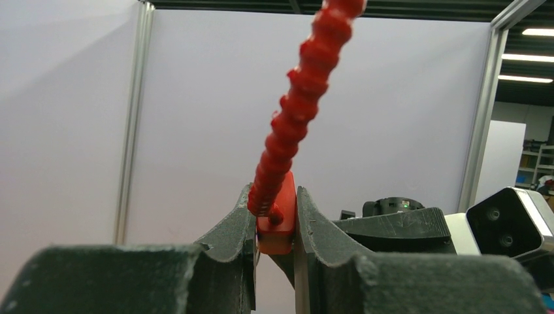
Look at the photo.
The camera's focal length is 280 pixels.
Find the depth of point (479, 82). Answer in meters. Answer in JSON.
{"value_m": 0.704}
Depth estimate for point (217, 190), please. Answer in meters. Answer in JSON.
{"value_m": 0.890}
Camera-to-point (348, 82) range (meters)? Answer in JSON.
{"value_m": 0.781}
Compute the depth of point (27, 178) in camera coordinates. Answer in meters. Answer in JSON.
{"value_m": 0.668}
